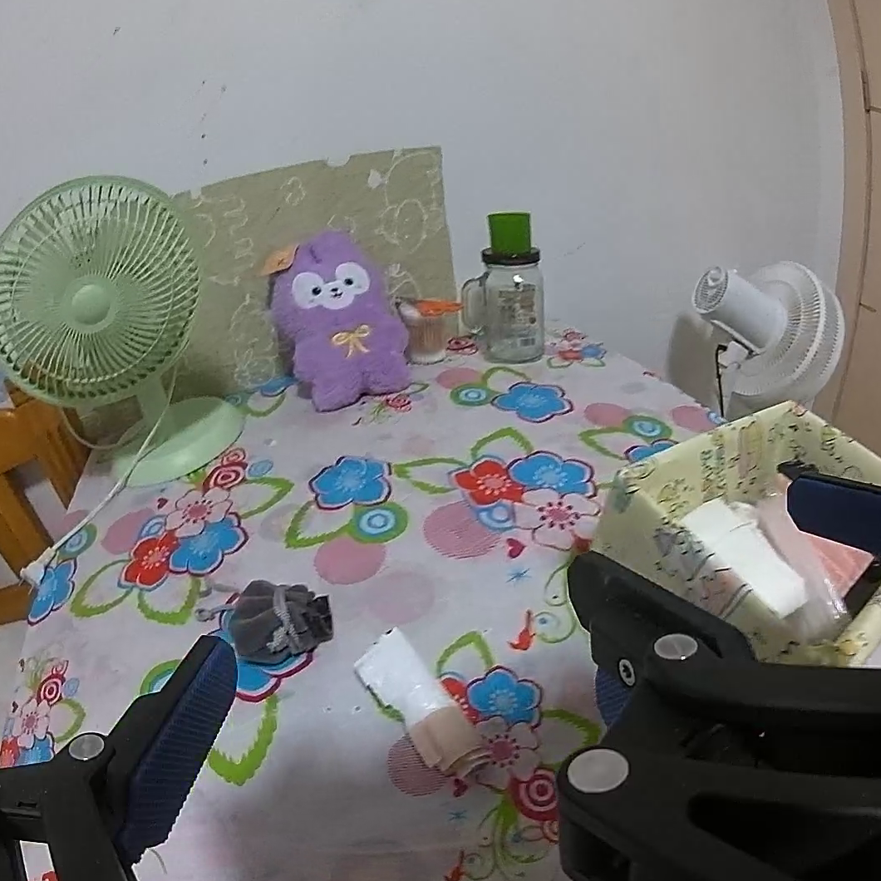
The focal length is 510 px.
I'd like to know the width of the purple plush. 123 mm
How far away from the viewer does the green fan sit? 332 mm
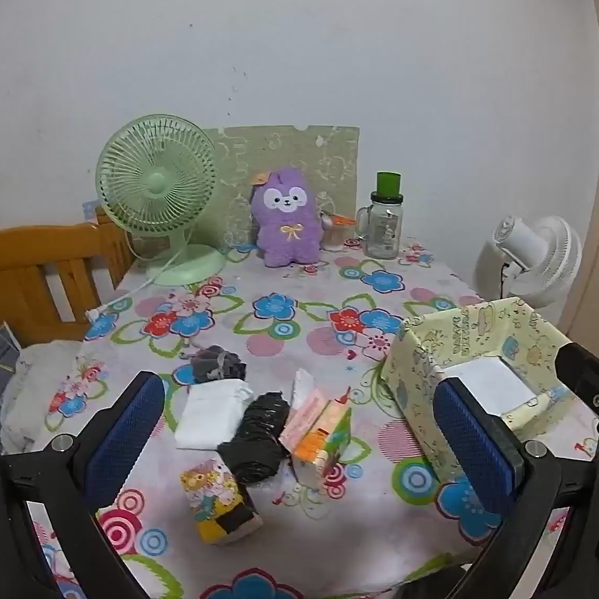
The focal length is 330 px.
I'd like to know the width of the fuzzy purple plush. 128 mm
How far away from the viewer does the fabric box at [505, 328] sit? 370 mm
